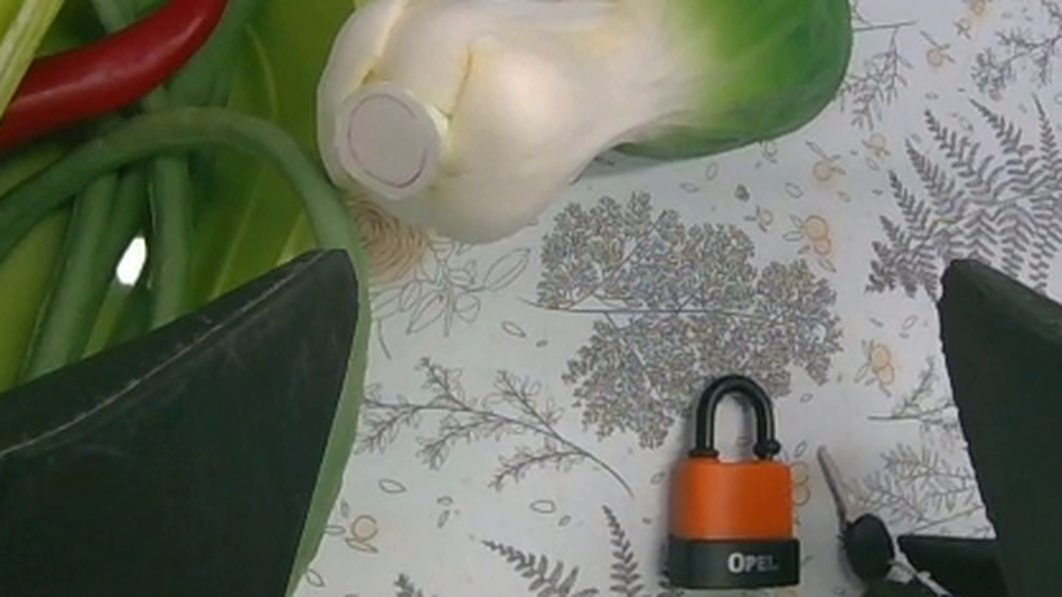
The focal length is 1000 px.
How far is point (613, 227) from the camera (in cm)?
36.2
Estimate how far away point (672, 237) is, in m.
0.373
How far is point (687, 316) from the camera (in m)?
0.370
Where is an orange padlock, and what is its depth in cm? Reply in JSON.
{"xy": [732, 534], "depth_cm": 33.7}
